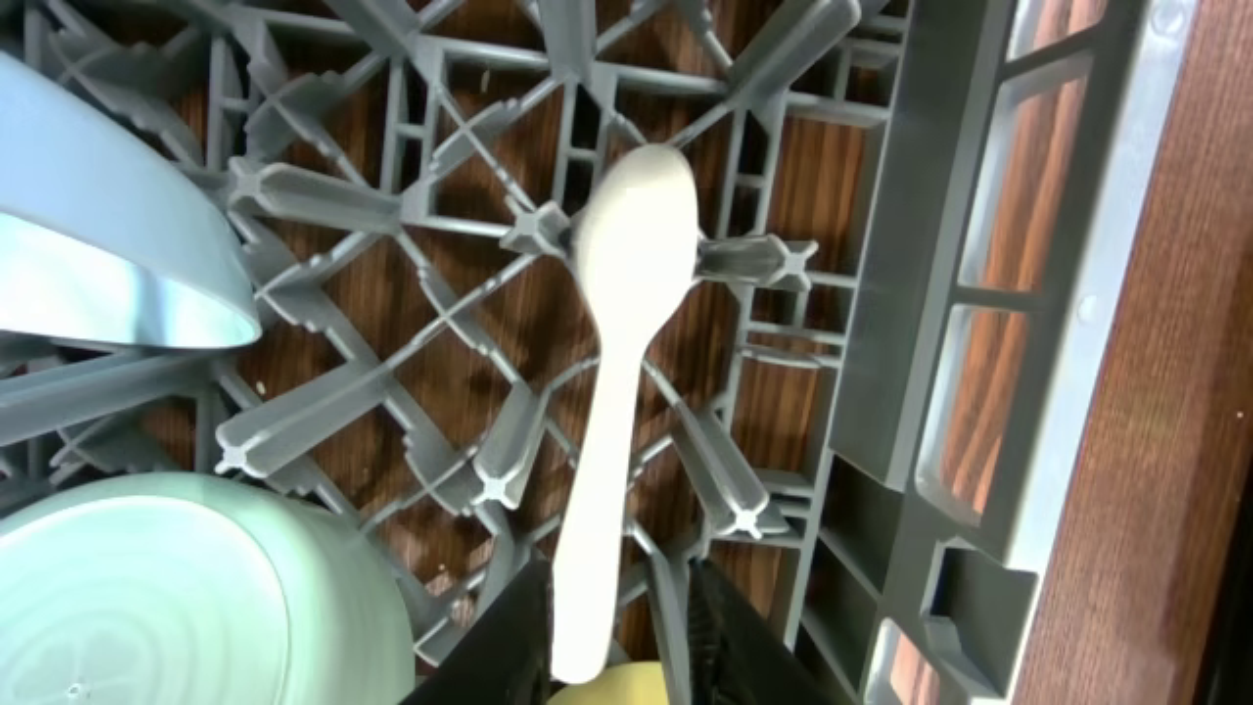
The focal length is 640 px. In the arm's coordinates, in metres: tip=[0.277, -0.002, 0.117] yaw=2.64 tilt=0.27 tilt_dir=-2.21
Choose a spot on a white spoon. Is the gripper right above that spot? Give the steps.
White spoon: pixel (637, 235)
Spot straight below the gripper: (607, 396)
Gap right in the image ≈ 0.006 m
Gap up in the image ≈ 0.052 m
Image right, in the arm's axes = (cos(yaw), sin(yaw)) = (cos(2.64), sin(2.64)) = (-0.877, 0.481)
Image up, in the arm's axes = (-sin(yaw), cos(yaw)) = (-0.481, -0.877)
Move = gap right * image right + gap up * image up = 0.006 * (-0.877, 0.481) + 0.052 * (-0.481, -0.877) = (-0.030, -0.043) m
Target = tip + move = (0.277, -0.002) + (-0.030, -0.043) = (0.247, -0.045) m
Distance to move = sqrt((-0.030)^2 + (-0.043)^2) = 0.052 m
Lined up (within 0.02 m)? 0.052 >= 0.02, so no
